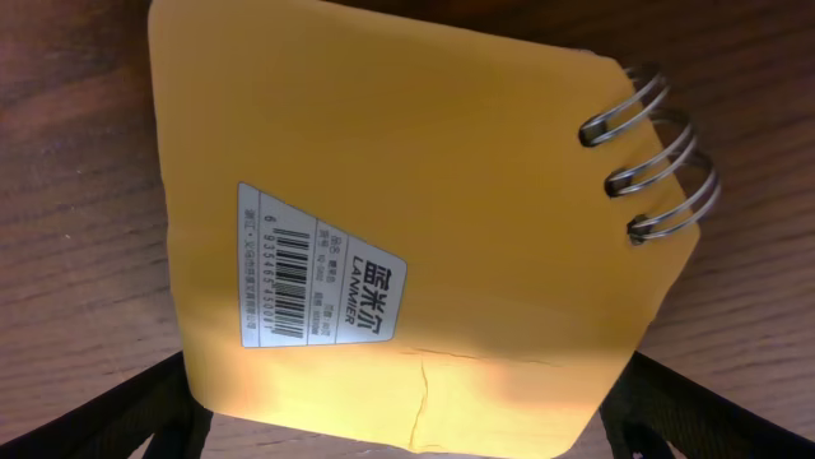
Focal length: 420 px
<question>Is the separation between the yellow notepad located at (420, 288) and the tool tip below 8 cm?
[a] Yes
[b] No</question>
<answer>[a]</answer>
